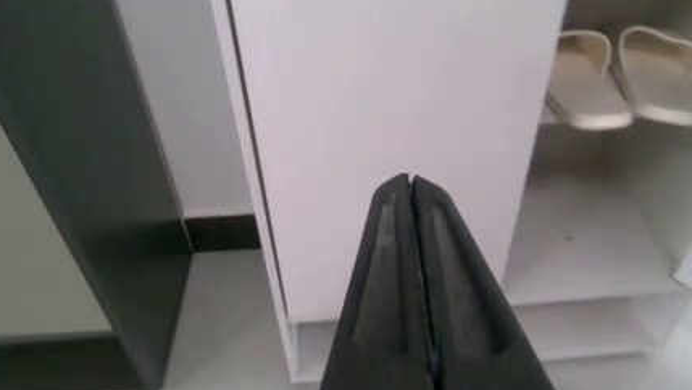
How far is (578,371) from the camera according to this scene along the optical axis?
0.53 metres

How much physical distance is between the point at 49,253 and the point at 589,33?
0.46m

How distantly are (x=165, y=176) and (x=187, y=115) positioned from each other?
0.08 metres

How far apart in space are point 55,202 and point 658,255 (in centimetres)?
52.3

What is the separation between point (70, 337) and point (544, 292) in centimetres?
42.2

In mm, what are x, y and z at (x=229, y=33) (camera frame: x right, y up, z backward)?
(-64, 90, -300)

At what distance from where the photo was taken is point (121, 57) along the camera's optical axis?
19.79 inches

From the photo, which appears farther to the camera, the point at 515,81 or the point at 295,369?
the point at 295,369

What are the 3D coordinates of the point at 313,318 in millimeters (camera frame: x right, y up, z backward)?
(-28, -108, -461)

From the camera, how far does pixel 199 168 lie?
611 millimetres

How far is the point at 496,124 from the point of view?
1.143ft

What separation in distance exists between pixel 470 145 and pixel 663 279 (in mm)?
270

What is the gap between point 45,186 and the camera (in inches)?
14.17

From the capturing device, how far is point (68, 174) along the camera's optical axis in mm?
388

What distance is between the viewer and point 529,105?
0.34 m

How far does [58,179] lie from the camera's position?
37.4 centimetres

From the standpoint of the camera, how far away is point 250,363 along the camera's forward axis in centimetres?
54.9

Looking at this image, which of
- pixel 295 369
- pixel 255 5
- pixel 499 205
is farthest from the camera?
pixel 295 369

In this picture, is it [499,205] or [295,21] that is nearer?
[295,21]

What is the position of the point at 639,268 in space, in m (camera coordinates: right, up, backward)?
(0.281, -0.070, -0.489)

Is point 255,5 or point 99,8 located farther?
point 99,8

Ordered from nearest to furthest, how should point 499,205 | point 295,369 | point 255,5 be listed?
point 255,5
point 499,205
point 295,369

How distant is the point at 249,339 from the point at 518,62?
1.323ft
